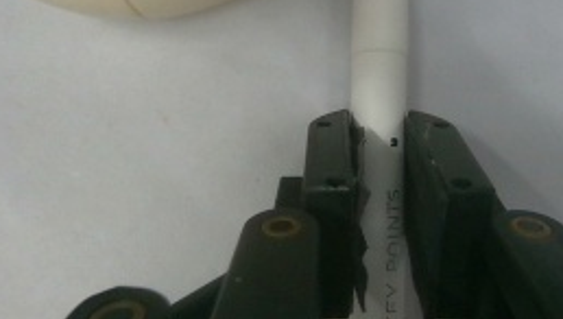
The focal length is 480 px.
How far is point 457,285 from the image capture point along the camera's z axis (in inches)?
2.95

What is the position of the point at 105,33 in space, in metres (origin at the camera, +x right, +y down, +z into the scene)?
(-0.044, -0.032, 0.122)

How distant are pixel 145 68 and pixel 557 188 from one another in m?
0.102

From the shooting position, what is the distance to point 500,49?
0.351 ft

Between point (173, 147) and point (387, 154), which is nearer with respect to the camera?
point (387, 154)

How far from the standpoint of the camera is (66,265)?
0.119m

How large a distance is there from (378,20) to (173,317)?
2.36 inches

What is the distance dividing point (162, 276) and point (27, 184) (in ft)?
0.133

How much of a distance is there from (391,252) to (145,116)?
6.8cm

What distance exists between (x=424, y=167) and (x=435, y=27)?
0.048 meters

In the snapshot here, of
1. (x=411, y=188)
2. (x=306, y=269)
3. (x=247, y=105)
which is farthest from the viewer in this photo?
(x=247, y=105)

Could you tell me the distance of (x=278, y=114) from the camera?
0.113 m

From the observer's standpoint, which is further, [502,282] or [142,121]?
[142,121]

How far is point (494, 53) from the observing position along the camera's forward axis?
0.352 feet

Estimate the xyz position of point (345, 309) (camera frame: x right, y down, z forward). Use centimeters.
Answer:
(1.1, 2.5, 8.1)

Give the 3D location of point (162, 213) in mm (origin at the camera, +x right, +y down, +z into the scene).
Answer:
(-28, 12, 116)

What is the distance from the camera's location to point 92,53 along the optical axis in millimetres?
122

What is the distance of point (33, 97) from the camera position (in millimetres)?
123

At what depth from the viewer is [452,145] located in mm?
80

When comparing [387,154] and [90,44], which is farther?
[90,44]

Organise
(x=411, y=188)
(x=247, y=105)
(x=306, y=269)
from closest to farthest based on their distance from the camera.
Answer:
(x=306, y=269) → (x=411, y=188) → (x=247, y=105)

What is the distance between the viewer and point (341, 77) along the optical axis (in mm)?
111
